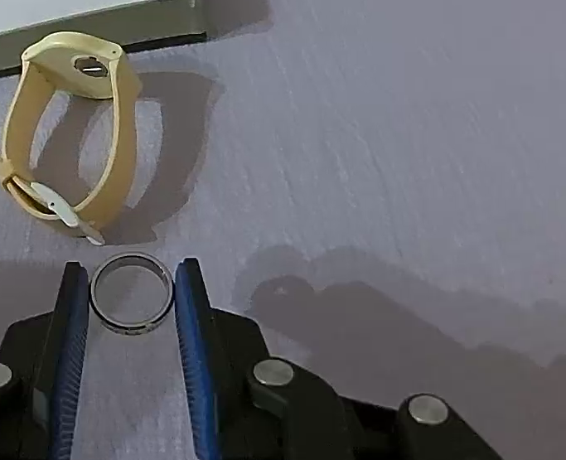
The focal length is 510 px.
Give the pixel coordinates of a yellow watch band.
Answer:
(72, 129)

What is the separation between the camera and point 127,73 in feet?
0.583

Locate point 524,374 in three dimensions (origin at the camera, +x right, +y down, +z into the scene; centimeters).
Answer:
(8.4, 5.0, 15.5)

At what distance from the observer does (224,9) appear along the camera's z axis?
23.5cm

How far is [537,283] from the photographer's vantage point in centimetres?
17.0

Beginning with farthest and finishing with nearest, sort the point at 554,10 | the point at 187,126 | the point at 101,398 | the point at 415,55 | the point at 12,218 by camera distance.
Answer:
1. the point at 554,10
2. the point at 415,55
3. the point at 187,126
4. the point at 12,218
5. the point at 101,398

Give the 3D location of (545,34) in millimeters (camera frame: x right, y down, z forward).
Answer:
(145, -91, 231)

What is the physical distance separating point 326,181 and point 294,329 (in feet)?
0.187

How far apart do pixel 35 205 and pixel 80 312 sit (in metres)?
0.082

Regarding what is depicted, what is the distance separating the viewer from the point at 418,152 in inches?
7.67

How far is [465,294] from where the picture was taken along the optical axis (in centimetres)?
16.8

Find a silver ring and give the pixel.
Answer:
(132, 295)

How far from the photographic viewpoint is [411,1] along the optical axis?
0.239 metres

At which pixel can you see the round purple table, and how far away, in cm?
(466, 75), 21.5 cm

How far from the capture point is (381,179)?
0.621 ft

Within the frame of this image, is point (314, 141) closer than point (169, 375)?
No

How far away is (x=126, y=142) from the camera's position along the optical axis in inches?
6.74

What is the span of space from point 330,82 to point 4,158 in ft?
0.445

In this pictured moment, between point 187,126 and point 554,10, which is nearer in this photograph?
point 187,126

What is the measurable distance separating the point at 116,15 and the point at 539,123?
0.192m
